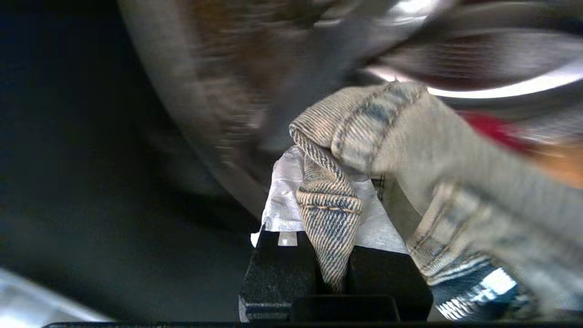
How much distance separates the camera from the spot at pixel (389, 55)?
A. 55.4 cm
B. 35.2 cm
A.
